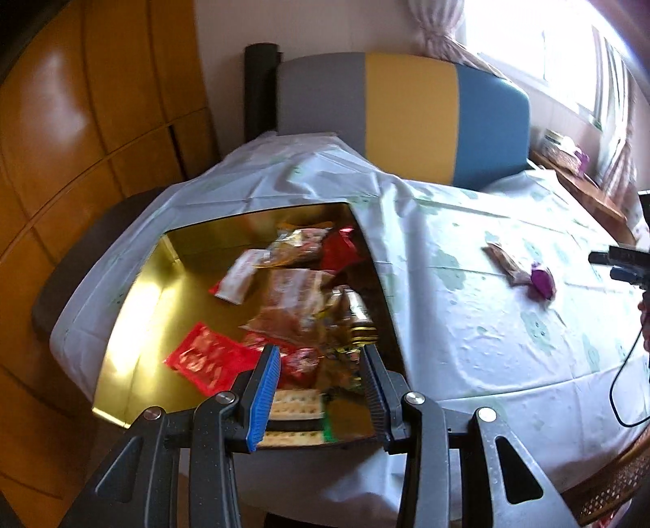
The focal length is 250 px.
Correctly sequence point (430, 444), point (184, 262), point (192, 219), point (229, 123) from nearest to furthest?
point (430, 444) → point (184, 262) → point (192, 219) → point (229, 123)

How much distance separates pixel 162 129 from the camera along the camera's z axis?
0.80 meters

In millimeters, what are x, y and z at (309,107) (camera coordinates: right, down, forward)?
(-37, -720, 836)

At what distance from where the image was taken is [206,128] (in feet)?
3.65

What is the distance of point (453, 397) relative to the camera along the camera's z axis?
0.18 m

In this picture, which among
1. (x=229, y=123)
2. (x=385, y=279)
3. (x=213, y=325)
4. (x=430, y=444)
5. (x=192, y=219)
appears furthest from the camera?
(x=229, y=123)

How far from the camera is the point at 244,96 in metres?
0.91

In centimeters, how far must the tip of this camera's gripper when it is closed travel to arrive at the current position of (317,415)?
7.1

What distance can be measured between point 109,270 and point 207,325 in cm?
30.4

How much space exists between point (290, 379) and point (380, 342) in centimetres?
8.2

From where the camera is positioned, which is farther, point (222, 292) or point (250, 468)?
point (222, 292)

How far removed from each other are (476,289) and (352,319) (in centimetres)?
18.4

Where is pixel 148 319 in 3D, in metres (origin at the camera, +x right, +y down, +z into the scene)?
(-0.218, 0.046, 0.264)

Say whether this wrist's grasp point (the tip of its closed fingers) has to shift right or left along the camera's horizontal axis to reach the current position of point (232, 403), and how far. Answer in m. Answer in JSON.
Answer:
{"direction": "left", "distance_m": 0.028}

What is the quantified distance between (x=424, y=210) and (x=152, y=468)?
0.44 m

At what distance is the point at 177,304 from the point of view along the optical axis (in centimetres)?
28.2

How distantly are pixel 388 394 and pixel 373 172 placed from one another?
54.3 centimetres

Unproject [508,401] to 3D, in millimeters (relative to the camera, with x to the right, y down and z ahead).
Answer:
(180, 112, 168)

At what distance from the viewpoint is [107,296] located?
308 millimetres

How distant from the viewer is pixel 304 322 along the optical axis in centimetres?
22.3

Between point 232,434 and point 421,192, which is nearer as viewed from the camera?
point 232,434

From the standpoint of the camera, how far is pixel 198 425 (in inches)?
2.37

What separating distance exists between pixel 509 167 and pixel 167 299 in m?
1.24

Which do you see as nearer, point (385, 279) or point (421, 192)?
point (385, 279)

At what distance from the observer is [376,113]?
79.7 cm

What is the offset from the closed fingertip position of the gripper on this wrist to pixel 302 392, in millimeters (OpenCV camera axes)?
(-13, 49, 50)

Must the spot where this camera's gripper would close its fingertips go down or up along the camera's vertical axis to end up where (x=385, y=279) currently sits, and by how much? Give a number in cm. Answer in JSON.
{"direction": "up", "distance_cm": 4.0}
